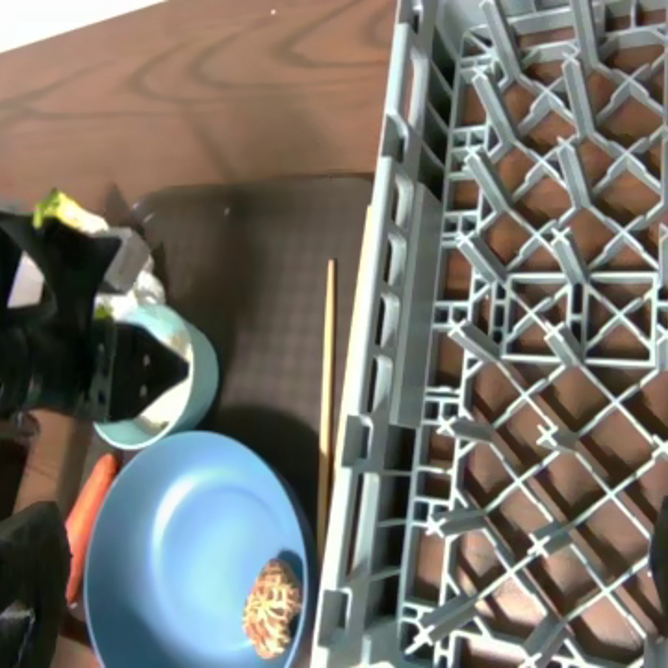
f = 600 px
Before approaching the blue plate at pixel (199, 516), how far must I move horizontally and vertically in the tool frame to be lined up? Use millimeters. 136 millimetres to the left and 268 millimetres down.
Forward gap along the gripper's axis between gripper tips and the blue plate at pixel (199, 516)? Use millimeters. 308 millimetres.
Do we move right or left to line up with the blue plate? Left.
